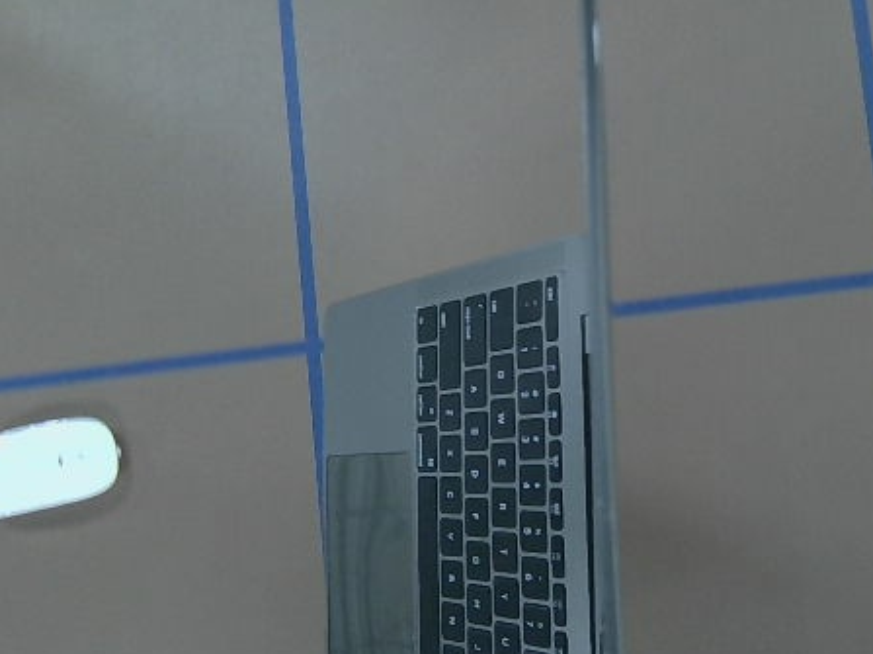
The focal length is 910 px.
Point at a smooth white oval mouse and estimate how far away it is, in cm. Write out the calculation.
Location: (53, 463)
Endpoints: (36, 425), (53, 507)
Apparent size = sqrt((53 - 36)^2 + (507 - 425)^2) = 84 px
True size ≈ 5.7 cm
Distance from the camera = focal length * true size / apparent size = 910 * 5.7 / 84 = 61.8 cm
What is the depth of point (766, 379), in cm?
58.8
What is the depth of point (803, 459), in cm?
58.3
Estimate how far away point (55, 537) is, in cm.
64.9
